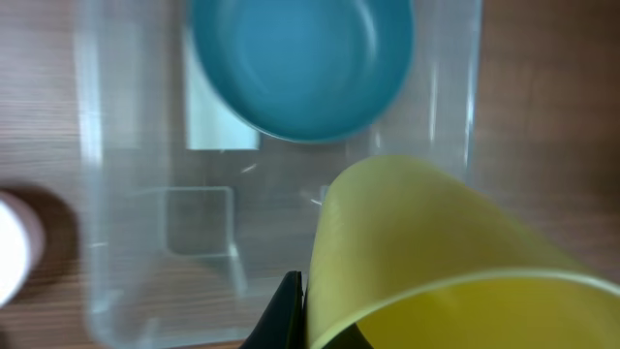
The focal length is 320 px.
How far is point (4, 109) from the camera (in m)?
0.285
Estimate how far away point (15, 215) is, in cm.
27.1
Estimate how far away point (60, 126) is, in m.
0.297
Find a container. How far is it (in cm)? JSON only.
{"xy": [201, 218], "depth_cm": 33.4}
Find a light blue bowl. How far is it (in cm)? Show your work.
Position in the image: (304, 58)
Edges: (204, 71), (407, 71)
Span in pixels = 407 − 204 = 203 px
Physical span ≈ 18.8 cm
Distance from the camera = focal length × physical span / span in pixels = 320 × 18.8 / 203 = 29.6 cm
